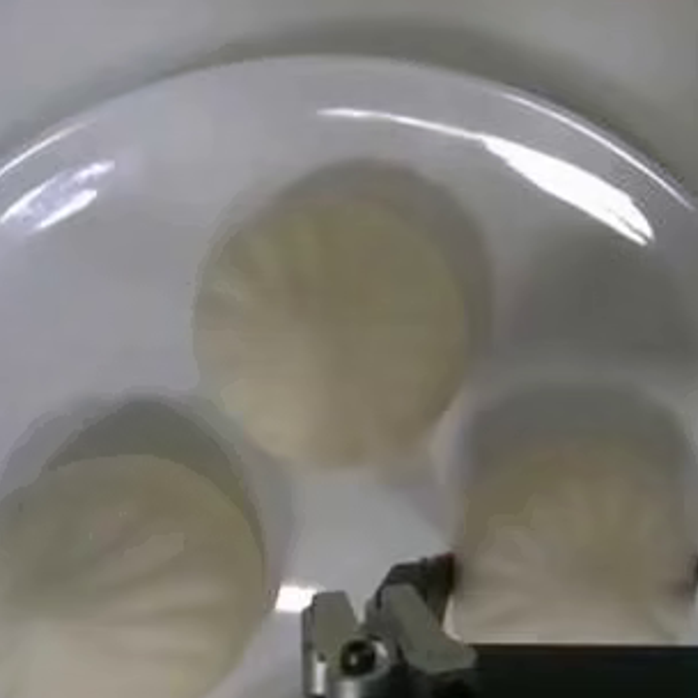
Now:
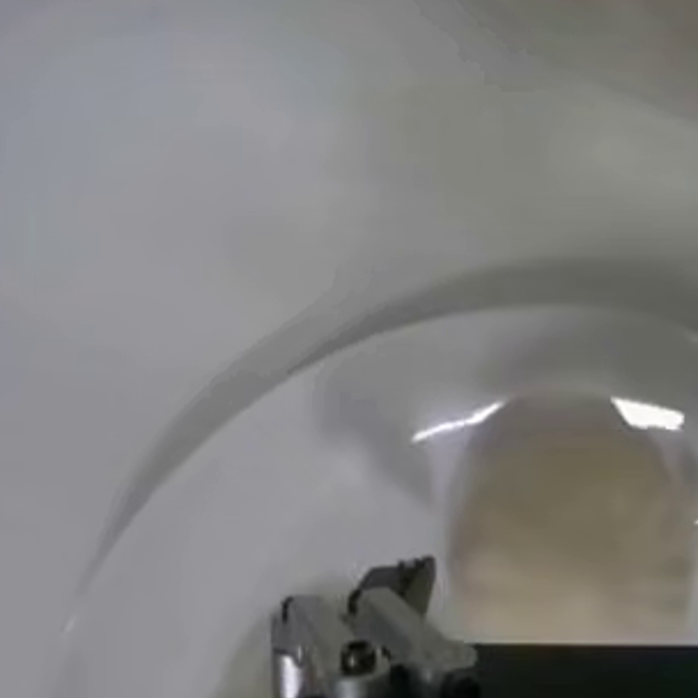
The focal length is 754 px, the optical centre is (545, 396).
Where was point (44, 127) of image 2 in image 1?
out of view
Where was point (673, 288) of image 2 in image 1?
[436, 43]
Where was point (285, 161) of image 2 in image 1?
out of view
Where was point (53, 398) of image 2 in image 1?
out of view
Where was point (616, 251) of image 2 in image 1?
[367, 9]
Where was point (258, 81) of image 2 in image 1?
out of view
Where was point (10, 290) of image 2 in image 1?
out of view
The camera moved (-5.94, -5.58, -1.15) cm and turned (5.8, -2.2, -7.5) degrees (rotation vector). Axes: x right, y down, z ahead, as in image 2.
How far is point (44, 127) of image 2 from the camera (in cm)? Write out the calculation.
In image 1: out of view, so can't triangulate
Depth by eye ~ 26.0 cm
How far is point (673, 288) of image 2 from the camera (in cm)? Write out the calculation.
In image 1: (436, 43)
Lens distortion: small
With the camera's turn undone = (436, 43) rotated by (-5.8, 2.2, 7.5) degrees = (509, 124)
Shift in x = 509 - 673 = -164 px
Pixels from centre = 509 - 545 = -36 px
Depth = (focal length * move right - pixels from centre * move ahead) / shift = (754 * (-5.94) - (-36) * (-1.15)) / (-164) = (-4478.76 - 41.4) / (-164) = -4520.16 / (-164) = 27.6 cm
